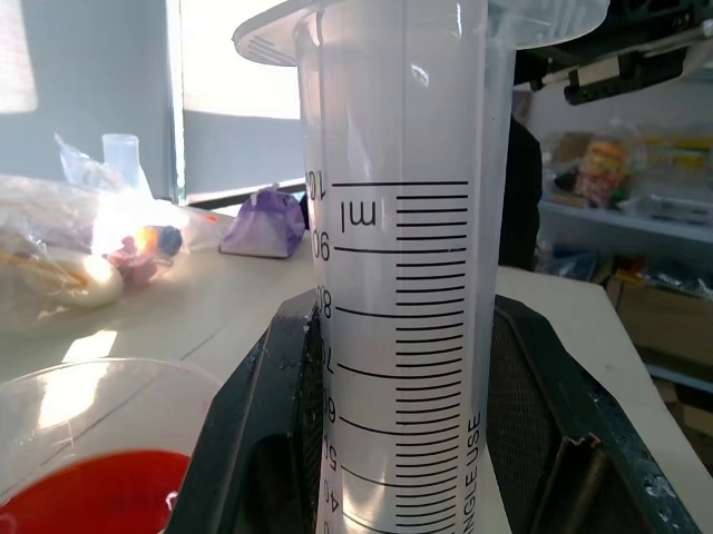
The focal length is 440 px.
| real distance the surface at <526, 39> to the surface at <387, 339> | 56 millimeters |
| the surface at <387, 339> depth (from camera) | 76 millimeters |
| lens-to-surface at <174, 65> distance | 1049 millimeters |
| the surface at <365, 28> distance from lens | 67 millimeters |
| the surface at <298, 327> camera range | 79 millimeters |
| est. distance the surface at <174, 65> to the surface at <338, 148> | 1164 millimeters |
| real distance the surface at <572, 363> to the surface at <298, 327> | 45 millimeters |
